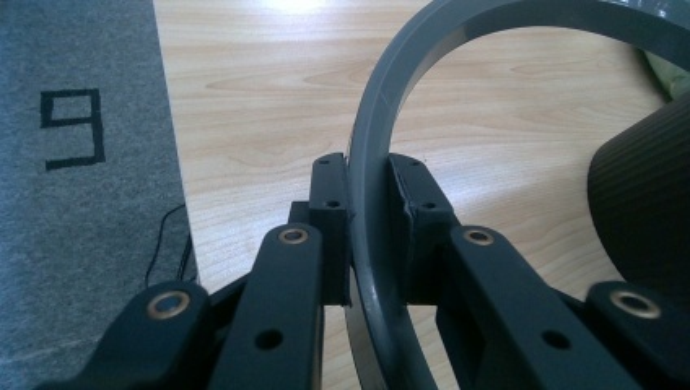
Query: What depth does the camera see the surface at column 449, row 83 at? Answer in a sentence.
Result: From where the picture was taken, the surface at column 449, row 83 is about 33.0 cm away.
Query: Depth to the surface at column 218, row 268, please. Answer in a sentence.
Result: Seen from the camera, the surface at column 218, row 268 lies at a depth of 21.9 cm.
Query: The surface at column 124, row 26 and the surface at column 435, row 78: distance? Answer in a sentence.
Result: The distance of the surface at column 124, row 26 from the surface at column 435, row 78 is about 103.7 cm.
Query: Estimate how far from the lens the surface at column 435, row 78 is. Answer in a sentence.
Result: The surface at column 435, row 78 sits 32.7 cm from the camera.
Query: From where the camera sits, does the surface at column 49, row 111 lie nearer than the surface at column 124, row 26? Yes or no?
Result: yes
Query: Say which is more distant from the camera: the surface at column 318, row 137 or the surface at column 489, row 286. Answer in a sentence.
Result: Of the surface at column 318, row 137 and the surface at column 489, row 286, the one sitting further away is the surface at column 318, row 137.
